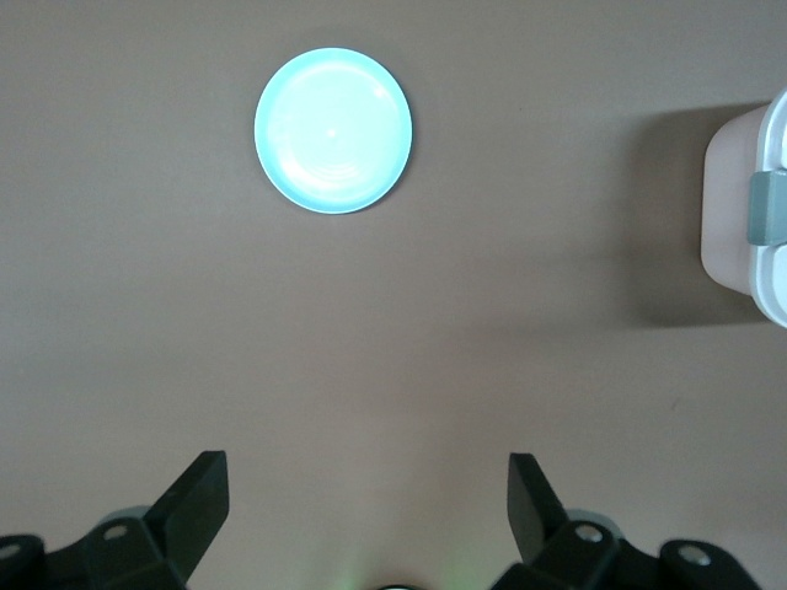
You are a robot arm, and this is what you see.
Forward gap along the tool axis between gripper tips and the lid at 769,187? Roughly 259mm ahead of the tips.
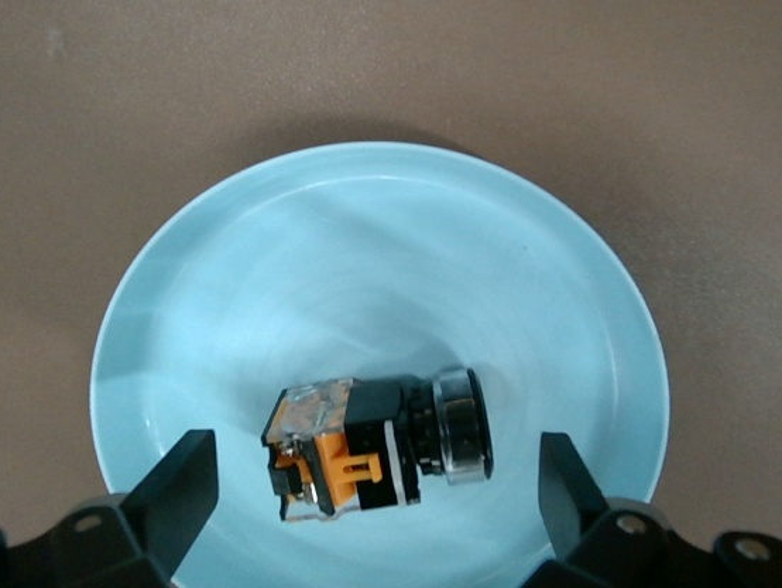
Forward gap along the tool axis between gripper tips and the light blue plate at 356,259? Roughly 20mm ahead of the tips.
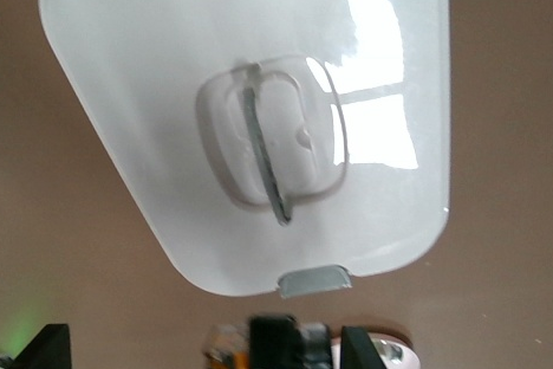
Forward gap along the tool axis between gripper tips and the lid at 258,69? Roughly 136mm ahead of the tips.
